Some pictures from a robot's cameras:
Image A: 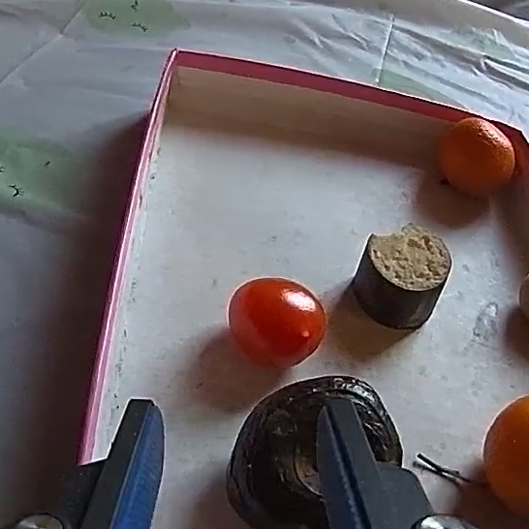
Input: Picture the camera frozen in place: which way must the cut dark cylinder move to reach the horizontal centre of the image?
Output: Left
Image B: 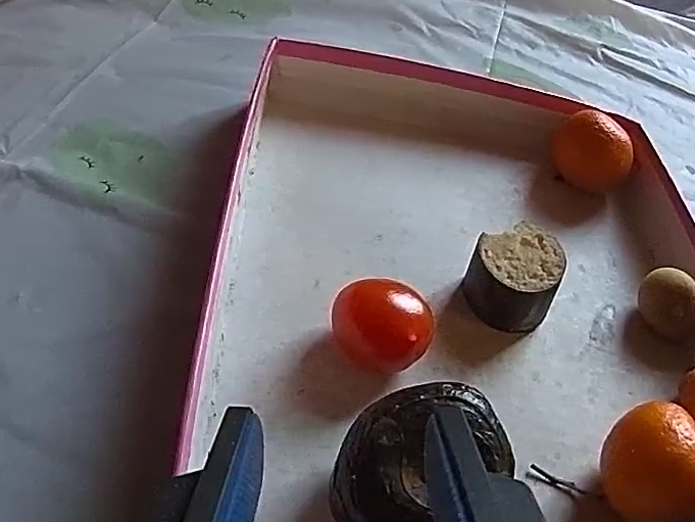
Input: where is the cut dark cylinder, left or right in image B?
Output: Right
